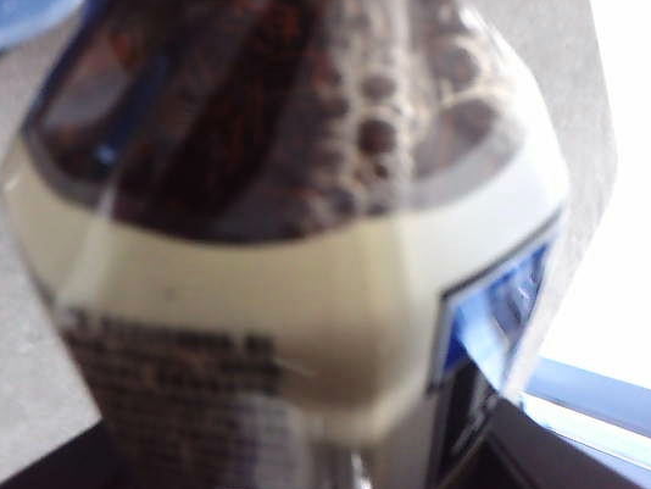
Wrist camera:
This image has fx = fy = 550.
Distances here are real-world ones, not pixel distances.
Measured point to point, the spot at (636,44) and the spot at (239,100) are sixty-two centimetres apart.
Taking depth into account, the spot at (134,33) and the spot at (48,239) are six centimetres apart.
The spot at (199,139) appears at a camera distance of eight centimetres.
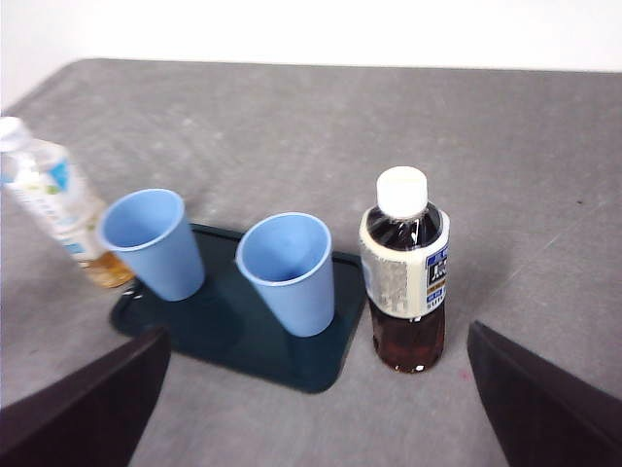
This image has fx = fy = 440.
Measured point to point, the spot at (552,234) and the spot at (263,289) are thirty-two centimetres apart.
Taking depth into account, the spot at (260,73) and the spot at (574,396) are eighty centimetres apart.
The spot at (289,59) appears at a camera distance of eighty centimetres.
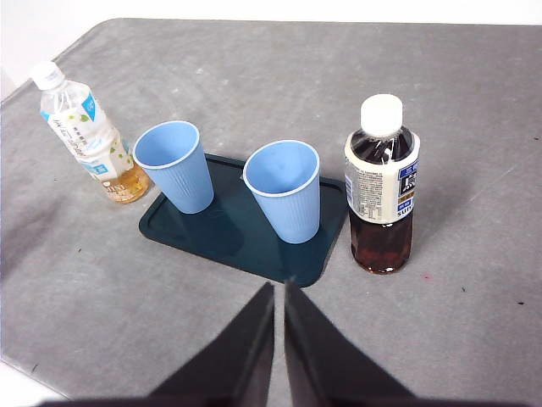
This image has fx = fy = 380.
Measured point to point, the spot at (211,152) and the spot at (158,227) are fifteen centimetres apart.
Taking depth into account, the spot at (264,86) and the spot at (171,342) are forty-five centimetres apart.
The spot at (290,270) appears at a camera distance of forty-four centimetres.
